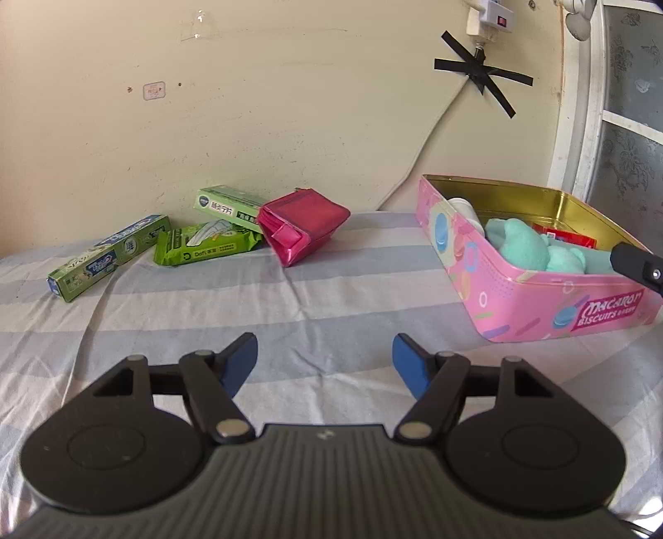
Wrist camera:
From the camera's point of view, is point (238, 324) or the toothpaste box at (108, 257) farther away?
The toothpaste box at (108, 257).

How far away from the viewer does the pink biscuit tin at (514, 299) sit?
20.5 centimetres.

Depth of the green wipes pack at (203, 245) from the viewer?
34.2 centimetres.

what depth is the striped sheet at (249, 315) at
26.6 centimetres.

Estimate the distance from the camera to the green box at (226, 207).
35.9 centimetres.

